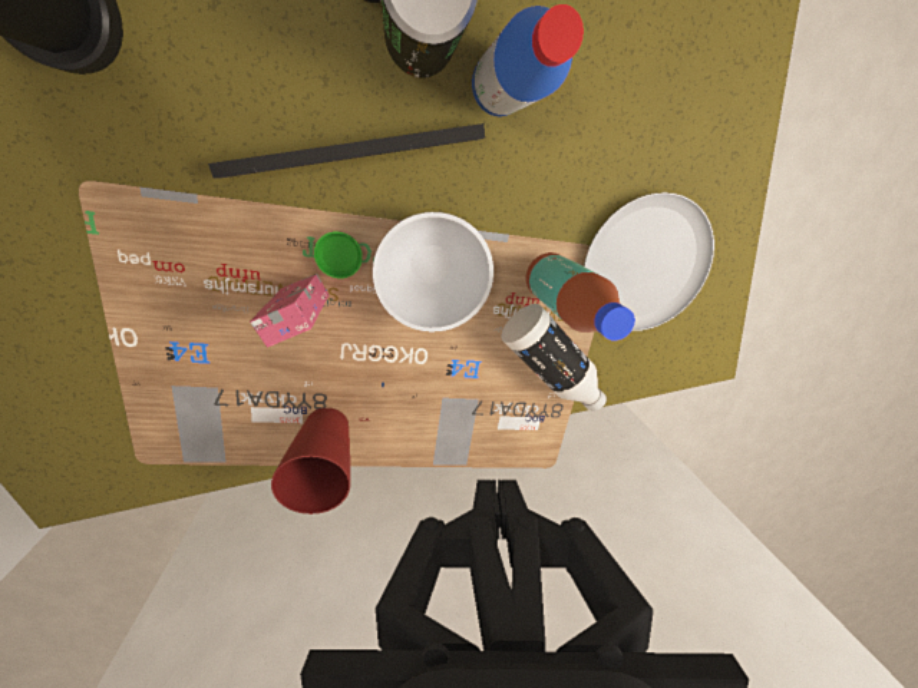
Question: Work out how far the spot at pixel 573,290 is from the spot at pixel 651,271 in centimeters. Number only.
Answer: 19.6

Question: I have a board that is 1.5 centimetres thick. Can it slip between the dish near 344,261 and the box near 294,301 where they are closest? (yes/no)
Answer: No

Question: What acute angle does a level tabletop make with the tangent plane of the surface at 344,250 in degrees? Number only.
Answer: 1

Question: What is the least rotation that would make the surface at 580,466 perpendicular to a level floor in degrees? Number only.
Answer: 0

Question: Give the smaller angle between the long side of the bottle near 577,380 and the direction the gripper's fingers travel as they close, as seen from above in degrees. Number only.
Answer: 48

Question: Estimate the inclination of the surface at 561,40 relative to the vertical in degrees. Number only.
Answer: 90

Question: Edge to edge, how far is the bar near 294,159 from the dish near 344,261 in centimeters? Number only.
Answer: 6.6

